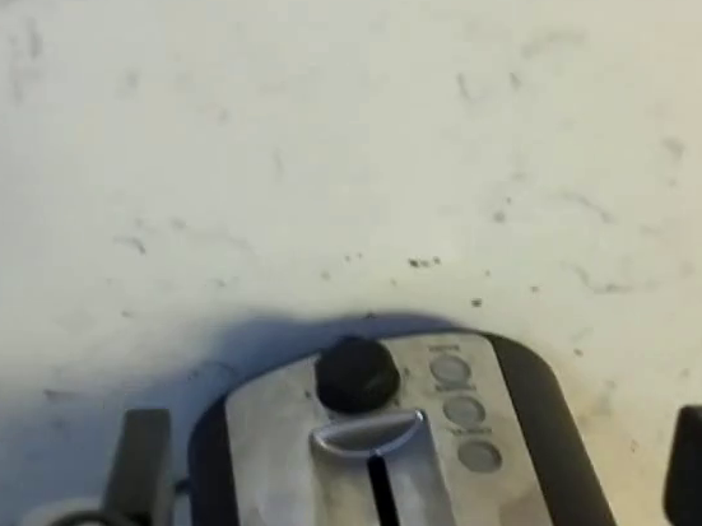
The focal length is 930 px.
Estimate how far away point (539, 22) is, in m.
0.281
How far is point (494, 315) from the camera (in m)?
0.359
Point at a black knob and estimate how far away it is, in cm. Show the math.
Position in the image: (358, 377)
Edges: (318, 386), (394, 365)
Size in pixels = √((394 − 318)² + (386 − 365)²) = 79 px
Actual size ≈ 2.8 cm
Depth = focal length × actual size / size in pixels = 930 × 2.8 / 79 = 33.0 cm
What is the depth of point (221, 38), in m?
0.276
